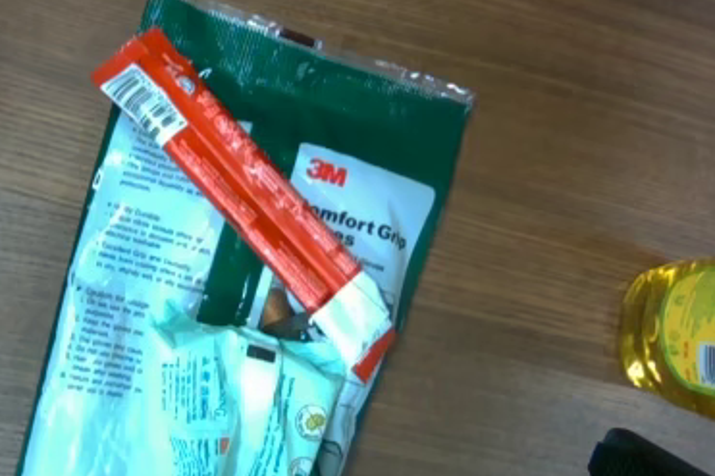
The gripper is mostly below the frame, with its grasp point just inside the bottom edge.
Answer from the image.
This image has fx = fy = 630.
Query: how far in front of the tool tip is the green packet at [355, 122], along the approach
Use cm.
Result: about 18.3 cm
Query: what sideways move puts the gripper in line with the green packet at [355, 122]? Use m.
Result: 0.037 m right
